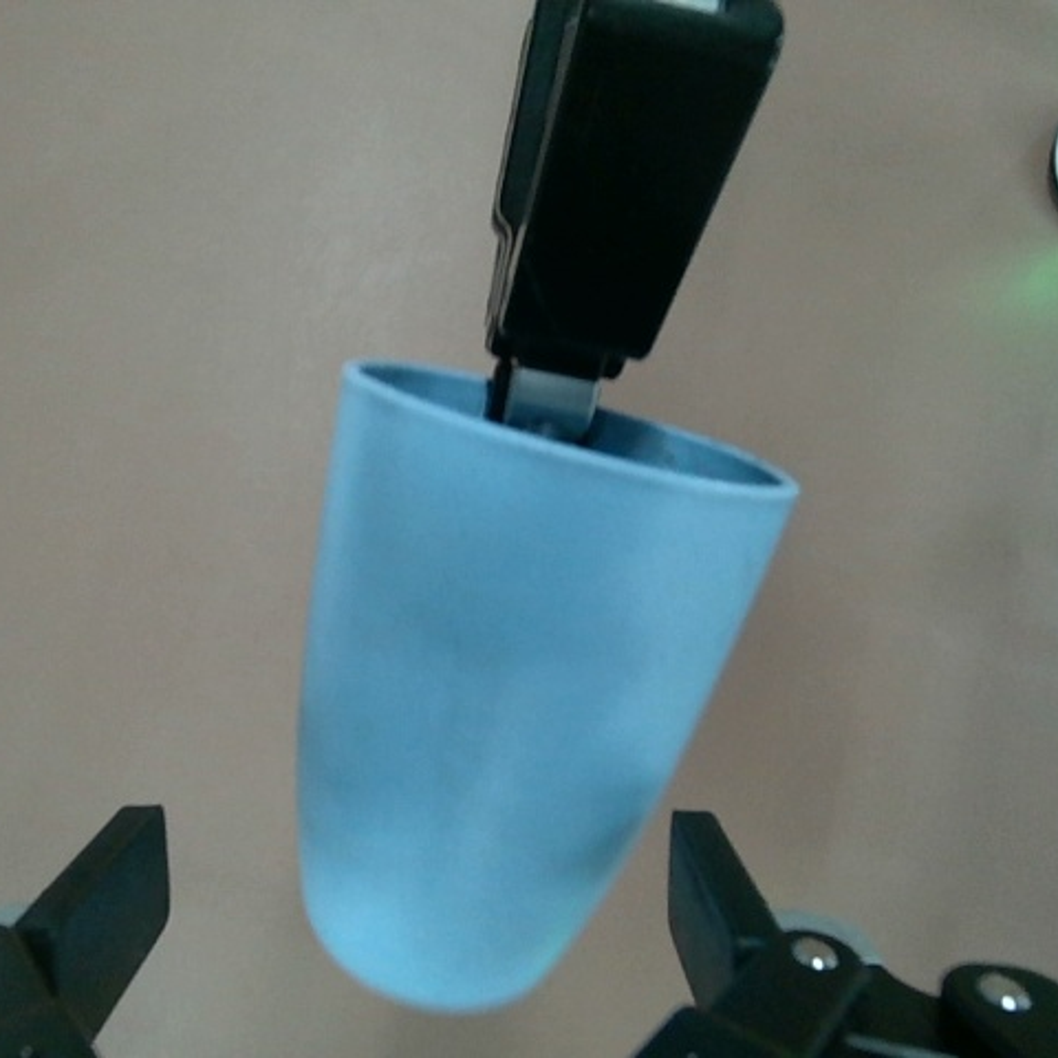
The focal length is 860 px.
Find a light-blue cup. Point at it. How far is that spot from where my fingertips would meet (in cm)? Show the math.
Where the fingertips would meet: pixel (418, 861), depth ≈ 16.4 cm
Light-blue cup: pixel (532, 600), depth ≈ 15.4 cm
Ahead = object depth − fingertip depth = 15.4 − 16.4 = -1.0 cm
Right of the fingertips ≈ 2.1 cm
Down from the fingertips ≈ -5.1 cm
Straight-line distance = √(ahead² + right² + down²) = √((-1.0)² + 2.1² + (-5.1)²) = 5.6 cm
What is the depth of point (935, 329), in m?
0.680
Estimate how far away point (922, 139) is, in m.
0.703
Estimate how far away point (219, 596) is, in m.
0.583
